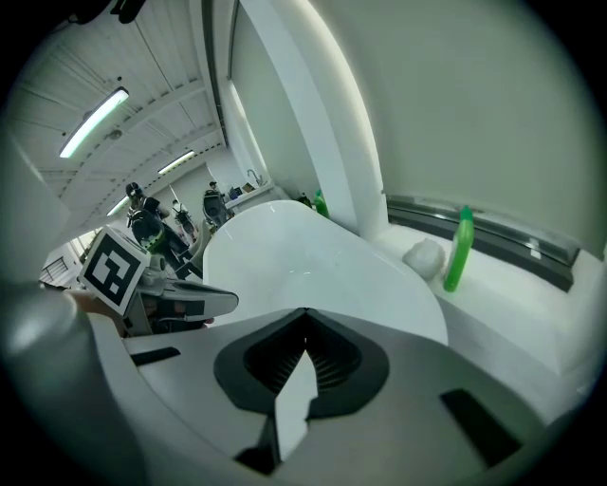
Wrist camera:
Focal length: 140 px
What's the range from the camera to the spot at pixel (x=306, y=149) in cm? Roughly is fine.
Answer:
~87 cm.
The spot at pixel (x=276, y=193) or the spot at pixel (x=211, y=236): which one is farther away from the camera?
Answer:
The spot at pixel (x=276, y=193).
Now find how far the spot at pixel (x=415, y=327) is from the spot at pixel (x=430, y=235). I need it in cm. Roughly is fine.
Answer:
~42 cm.
